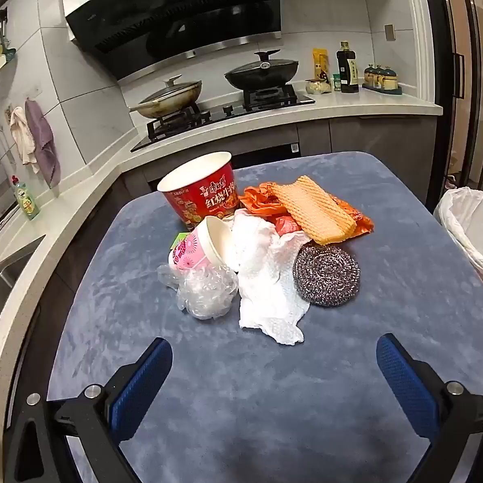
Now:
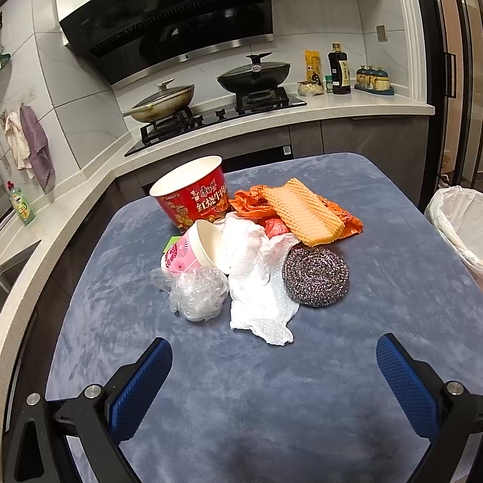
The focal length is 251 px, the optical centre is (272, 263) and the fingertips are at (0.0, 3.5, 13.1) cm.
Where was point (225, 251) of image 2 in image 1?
[235, 248]
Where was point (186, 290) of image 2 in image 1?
[195, 287]
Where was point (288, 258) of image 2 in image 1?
[299, 257]
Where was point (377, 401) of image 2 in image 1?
[387, 403]
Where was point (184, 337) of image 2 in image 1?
[191, 335]
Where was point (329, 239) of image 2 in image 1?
[341, 238]
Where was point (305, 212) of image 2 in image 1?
[316, 210]
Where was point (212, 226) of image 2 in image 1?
[222, 223]
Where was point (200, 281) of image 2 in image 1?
[209, 278]
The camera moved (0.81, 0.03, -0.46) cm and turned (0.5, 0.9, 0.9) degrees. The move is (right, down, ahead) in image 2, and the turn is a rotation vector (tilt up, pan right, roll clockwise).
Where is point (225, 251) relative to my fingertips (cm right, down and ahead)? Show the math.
Same point in image 1: (235, 248)
Lens distortion: small
Corrected for the turn = (235, 248) rotated by (-0.5, -0.9, -0.9) degrees = (231, 251)
Disparity in x = 231 − 225 = 6 px, too small to triangulate
Depth ≈ 33.4 cm
Right of the camera = (x − centre x) × depth / focal length = (225 − 272) × 33.4 / 251 = -6.3 cm
Down from the camera = (y − centre y) × depth / focal length = (251 − 263) × 33.4 / 251 = -1.6 cm
Offset = (right, down, depth) − fingertips = (-6.3, -1.6, 33.4) − (0.0, 3.5, 13.1) = (-6.3, -5.1, 20.3) cm
Between the fingers? no
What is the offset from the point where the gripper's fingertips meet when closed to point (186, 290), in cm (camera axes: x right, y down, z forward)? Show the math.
Same point in image 1: (195, 287)
Lens distortion: small
Corrected for the turn = (195, 287) rotated by (-0.5, -0.9, -0.9) degrees = (191, 291)
Disparity in x = 191 − 186 = 5 px, too small to triangulate
Depth ≈ 27.8 cm
Right of the camera ≈ -9.9 cm
Down from the camera ≈ 3.1 cm
Offset = (right, down, depth) − fingertips = (-9.9, 3.1, 27.8) − (0.0, 3.5, 13.1) = (-9.9, -0.4, 14.7) cm
Between the fingers? no
